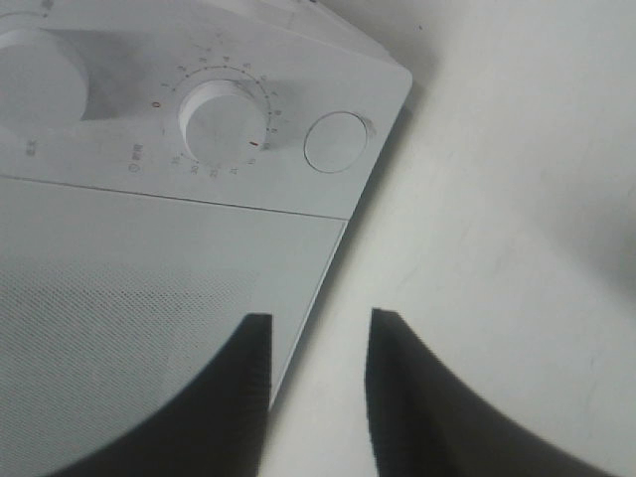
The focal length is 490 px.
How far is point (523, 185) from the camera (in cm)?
20.5
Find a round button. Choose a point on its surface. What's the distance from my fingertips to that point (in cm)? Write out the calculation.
Where the fingertips would meet: at (319, 348), depth ≈ 12.0 cm
Round button: at (337, 142), depth ≈ 26.0 cm
Forward = object depth - fingertip depth = 26.0 - 12.0 = 14.0 cm
Right of the fingertips ≈ 1.0 cm
Down from the fingertips ≈ -7.2 cm
Distance = sqrt(forward^2 + right^2 + down^2) = sqrt(14.0^2 + 1.0^2 + (-7.2)^2) = 15.8 cm
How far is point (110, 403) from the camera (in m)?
0.316
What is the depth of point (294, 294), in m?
0.316
